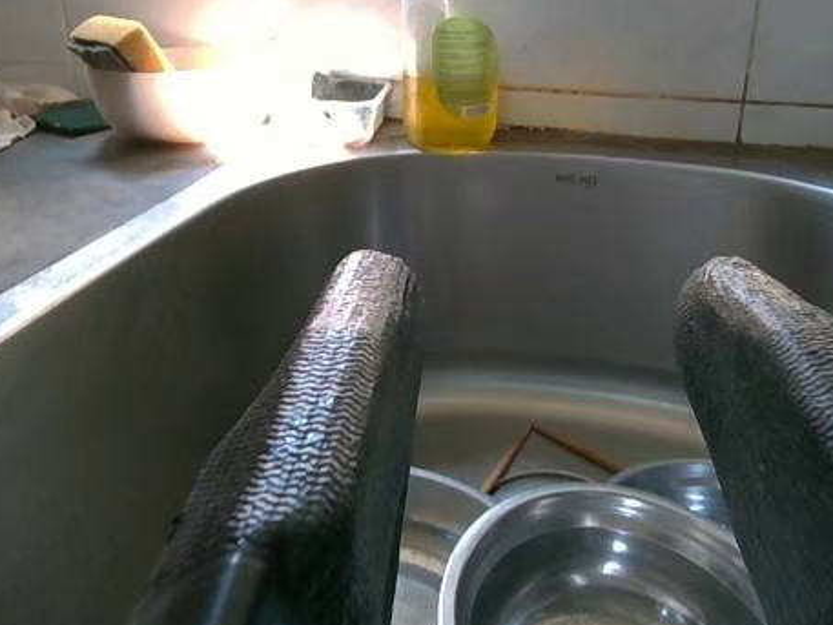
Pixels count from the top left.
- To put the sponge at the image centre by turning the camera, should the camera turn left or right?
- Left.
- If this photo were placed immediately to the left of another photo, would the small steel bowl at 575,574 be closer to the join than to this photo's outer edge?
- Yes.
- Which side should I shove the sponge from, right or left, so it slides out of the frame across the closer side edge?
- Right.
